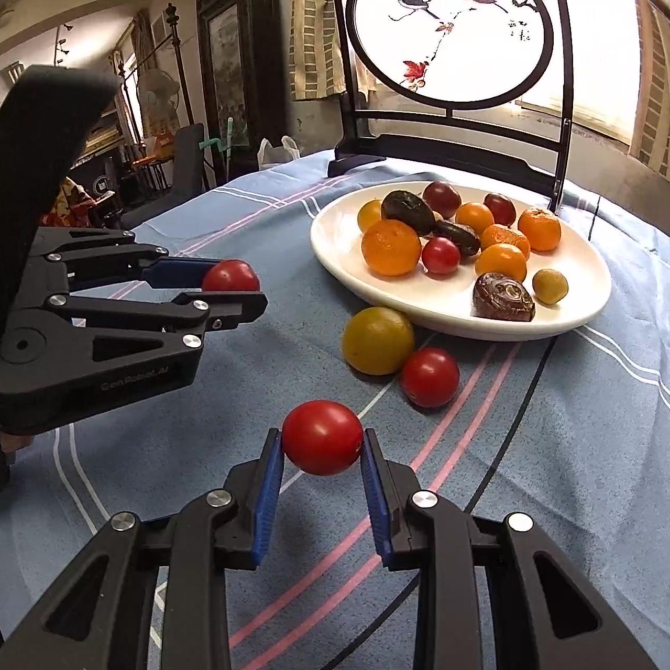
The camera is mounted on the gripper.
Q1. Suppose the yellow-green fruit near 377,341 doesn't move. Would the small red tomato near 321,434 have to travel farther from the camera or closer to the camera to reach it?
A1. Farther

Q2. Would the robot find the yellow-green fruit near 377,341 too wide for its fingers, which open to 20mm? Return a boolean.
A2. True

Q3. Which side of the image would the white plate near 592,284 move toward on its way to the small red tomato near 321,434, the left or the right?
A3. Left

